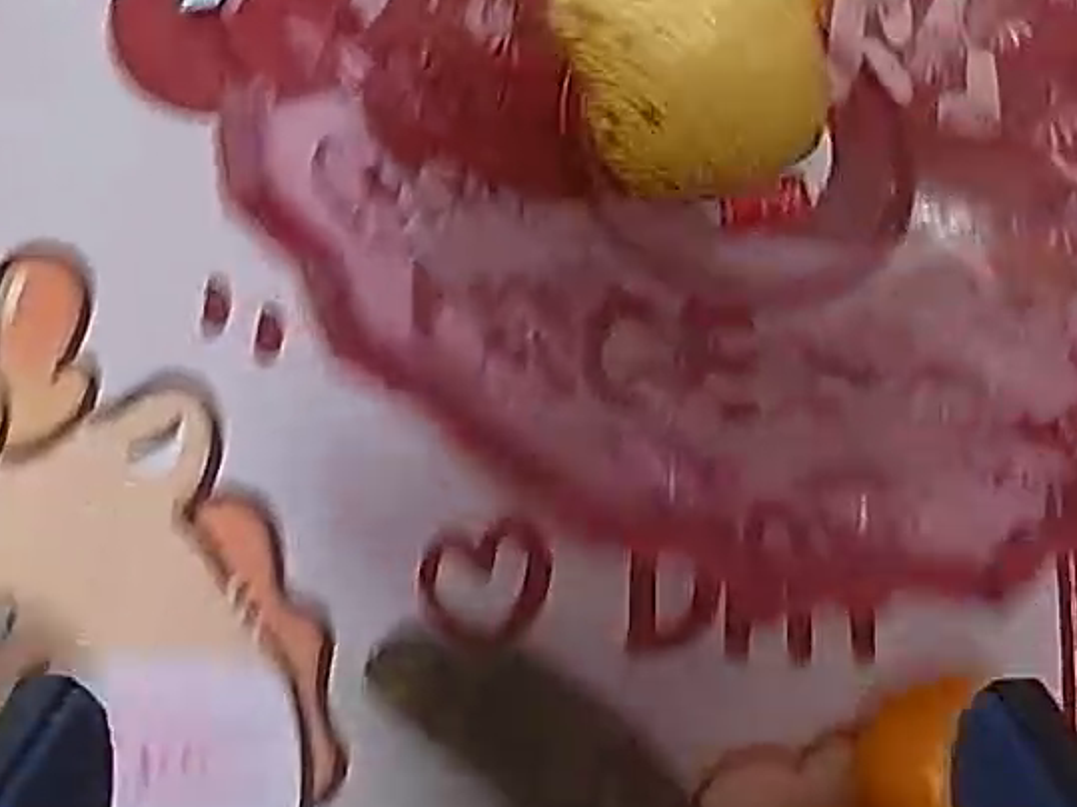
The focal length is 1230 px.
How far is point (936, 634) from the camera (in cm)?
28.8
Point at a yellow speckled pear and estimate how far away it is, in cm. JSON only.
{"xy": [684, 20], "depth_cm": 25.4}
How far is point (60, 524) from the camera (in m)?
0.268
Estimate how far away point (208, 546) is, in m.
0.272
